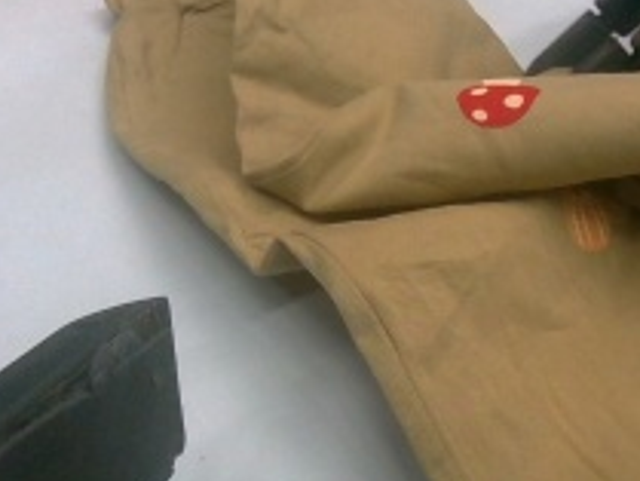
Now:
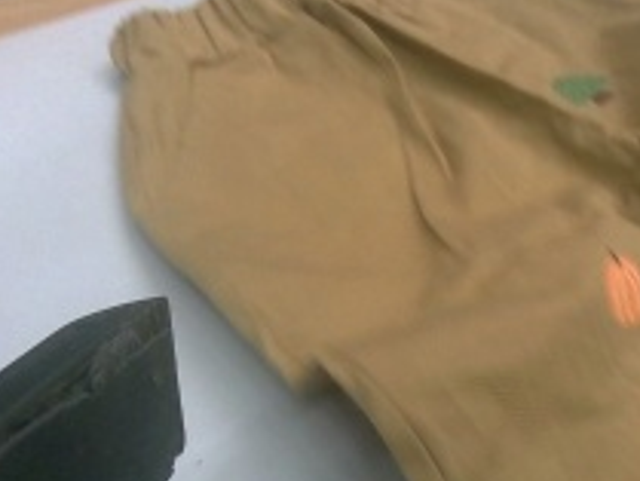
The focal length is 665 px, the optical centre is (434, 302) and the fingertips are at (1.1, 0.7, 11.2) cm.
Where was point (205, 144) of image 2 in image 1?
[190, 77]
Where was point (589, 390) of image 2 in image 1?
[544, 298]
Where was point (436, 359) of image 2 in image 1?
[393, 245]
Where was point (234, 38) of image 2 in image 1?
out of view
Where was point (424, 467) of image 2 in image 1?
[378, 339]
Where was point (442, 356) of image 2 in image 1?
[399, 243]
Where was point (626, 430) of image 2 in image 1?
[580, 341]
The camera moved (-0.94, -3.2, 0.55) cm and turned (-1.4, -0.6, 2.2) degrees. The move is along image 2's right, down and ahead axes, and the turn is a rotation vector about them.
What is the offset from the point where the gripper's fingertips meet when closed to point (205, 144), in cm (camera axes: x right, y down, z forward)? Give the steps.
Same point in image 1: (190, 77)
Lens distortion: small
Corrected for the turn = (190, 77) rotated by (1.4, 0.6, -2.2) degrees = (187, 69)
Shift in y = 69 - 144 = -75 px
Pixels from centre = 69 - 302 = -233 px
Depth = (focal length * move down - pixels from centre * move ahead) / shift = (665 * (-3.2) - (-233) * 0.55) / (-75) = (-2128 - (-128.15)) / (-75) = -1999.85 / (-75) = 26.7 cm
Right of the camera = (x - centre x) * depth / focal length = (205 - 434) * 26.7 / 665 = -9.2 cm
Down from the camera = (y - centre y) * depth / focal length = (144 - 302) * 26.7 / 665 = -6.3 cm
Offset = (right, down, depth) - fingertips = (-9.2, -6.3, 26.7) - (1.1, 0.7, 11.2) = (-10.3, -7.0, 15.5) cm
Between the fingers? no
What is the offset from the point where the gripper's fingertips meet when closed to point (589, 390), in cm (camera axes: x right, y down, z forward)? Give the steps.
Same point in image 1: (544, 298)
Lens distortion: small
Corrected for the turn = (544, 298) rotated by (1.4, 0.6, -2.2) degrees = (551, 277)
Shift in y = 277 - 390 = -113 px
Pixels from centre = 277 - 302 = -25 px
Depth = (focal length * move down - pixels from centre * move ahead) / shift = (665 * (-3.2) - (-25) * 0.55) / (-113) = (-2128 - (-13.75)) / (-113) = -2114.25 / (-113) = 18.7 cm
Right of the camera = (x - centre x) * depth / focal length = (589 - 434) * 18.7 / 665 = 4.4 cm
Down from the camera = (y - centre y) * depth / focal length = (390 - 302) * 18.7 / 665 = 2.5 cm
Offset = (right, down, depth) - fingertips = (4.4, 2.5, 18.7) - (1.1, 0.7, 11.2) = (3.3, 1.8, 7.5) cm
Between the fingers? no
